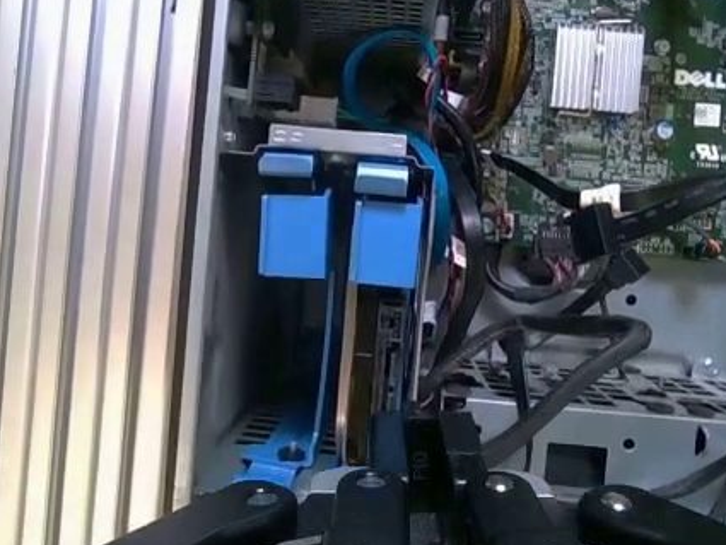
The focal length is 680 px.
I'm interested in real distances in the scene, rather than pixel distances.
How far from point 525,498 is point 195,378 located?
12.3cm

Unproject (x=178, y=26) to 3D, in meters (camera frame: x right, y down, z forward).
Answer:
(-0.103, -0.137, 0.368)

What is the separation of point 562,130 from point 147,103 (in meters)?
0.22

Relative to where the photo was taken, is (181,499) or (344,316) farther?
(344,316)

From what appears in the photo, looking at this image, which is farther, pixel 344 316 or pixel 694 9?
pixel 694 9

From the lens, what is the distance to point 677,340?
0.36m

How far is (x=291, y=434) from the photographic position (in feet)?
0.90

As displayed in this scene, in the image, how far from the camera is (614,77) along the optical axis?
13.00 inches

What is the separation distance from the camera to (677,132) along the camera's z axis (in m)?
0.34

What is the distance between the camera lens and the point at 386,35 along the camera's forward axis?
25.8 centimetres

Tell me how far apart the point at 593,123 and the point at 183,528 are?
0.30m

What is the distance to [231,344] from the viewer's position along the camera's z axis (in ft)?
0.85

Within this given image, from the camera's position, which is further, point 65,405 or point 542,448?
point 65,405

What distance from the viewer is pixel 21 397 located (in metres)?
0.38

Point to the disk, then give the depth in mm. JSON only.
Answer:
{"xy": [383, 245], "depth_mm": 212}

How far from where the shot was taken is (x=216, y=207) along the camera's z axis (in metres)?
0.21

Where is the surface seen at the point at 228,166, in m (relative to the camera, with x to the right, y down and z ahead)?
(-0.043, -0.034, 0.214)

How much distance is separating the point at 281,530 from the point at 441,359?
175 millimetres
